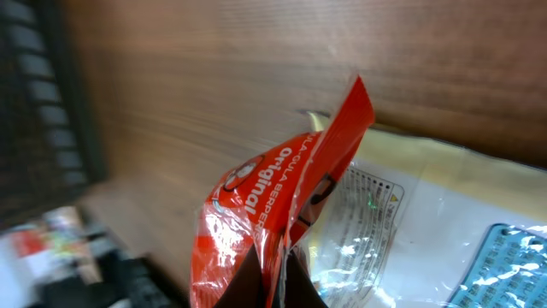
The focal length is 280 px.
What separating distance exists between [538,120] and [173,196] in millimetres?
331

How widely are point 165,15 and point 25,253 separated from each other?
2.538 metres

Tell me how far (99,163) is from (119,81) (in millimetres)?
202

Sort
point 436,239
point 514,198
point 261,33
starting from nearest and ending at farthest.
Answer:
point 514,198, point 436,239, point 261,33

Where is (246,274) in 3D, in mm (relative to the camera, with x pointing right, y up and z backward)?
(-6, -30, -69)

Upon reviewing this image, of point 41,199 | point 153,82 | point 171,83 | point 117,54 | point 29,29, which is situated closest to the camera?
point 171,83

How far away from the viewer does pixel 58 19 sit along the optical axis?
1.299 ft

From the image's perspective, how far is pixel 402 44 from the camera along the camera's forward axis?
0.124 metres

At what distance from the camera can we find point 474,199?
0.391ft

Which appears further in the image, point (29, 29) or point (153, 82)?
point (29, 29)

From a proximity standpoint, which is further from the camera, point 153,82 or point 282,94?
point 153,82

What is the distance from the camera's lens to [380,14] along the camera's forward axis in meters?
0.126

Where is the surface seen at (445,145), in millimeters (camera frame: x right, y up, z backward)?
(79, 3, -125)

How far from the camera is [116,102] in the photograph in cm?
37.3

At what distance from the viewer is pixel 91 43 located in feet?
1.220

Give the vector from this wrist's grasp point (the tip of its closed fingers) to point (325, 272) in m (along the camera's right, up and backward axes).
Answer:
(0.034, -0.040, -0.079)

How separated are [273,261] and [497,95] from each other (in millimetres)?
107

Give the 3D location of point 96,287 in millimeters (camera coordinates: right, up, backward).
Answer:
(-1375, -1051, -2160)

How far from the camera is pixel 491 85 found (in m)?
0.107

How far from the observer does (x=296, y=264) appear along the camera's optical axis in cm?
7.4

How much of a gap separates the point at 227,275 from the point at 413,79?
0.115m

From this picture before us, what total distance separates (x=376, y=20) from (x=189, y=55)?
159mm

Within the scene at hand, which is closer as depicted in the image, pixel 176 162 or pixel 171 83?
pixel 171 83

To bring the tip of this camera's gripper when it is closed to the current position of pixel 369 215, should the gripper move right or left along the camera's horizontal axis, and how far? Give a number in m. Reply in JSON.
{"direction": "right", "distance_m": 0.055}

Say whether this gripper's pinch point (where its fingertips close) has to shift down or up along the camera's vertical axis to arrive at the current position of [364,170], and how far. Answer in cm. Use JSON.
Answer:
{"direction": "up", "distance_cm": 2.5}

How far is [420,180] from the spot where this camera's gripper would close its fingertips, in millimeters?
86

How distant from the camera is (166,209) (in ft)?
1.211
